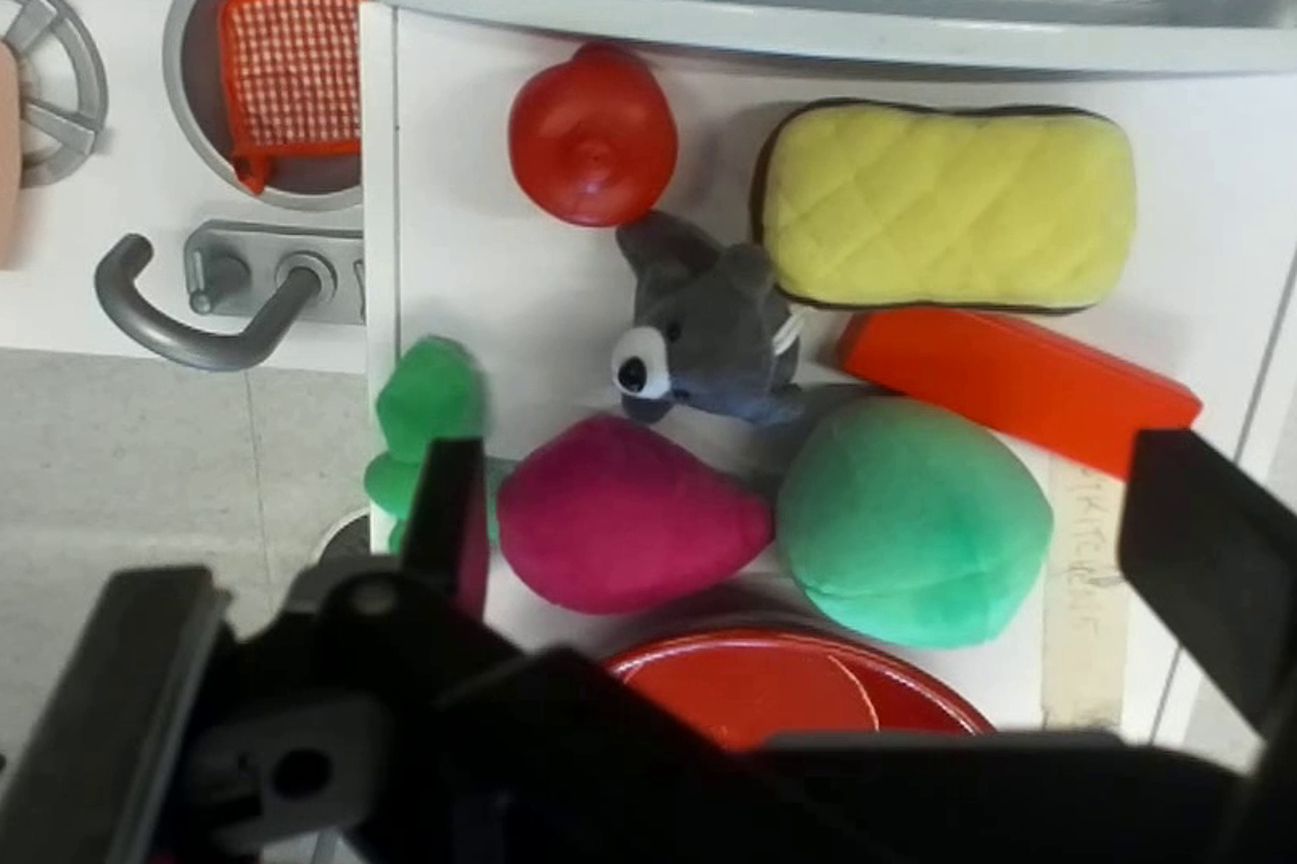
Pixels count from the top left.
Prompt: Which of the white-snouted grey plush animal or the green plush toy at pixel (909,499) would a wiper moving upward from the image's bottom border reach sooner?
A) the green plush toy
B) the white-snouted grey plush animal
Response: A) the green plush toy

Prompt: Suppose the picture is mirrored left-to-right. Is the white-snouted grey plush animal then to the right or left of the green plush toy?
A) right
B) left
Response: A) right

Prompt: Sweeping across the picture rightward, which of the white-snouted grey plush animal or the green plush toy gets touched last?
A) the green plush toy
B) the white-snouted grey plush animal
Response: A) the green plush toy

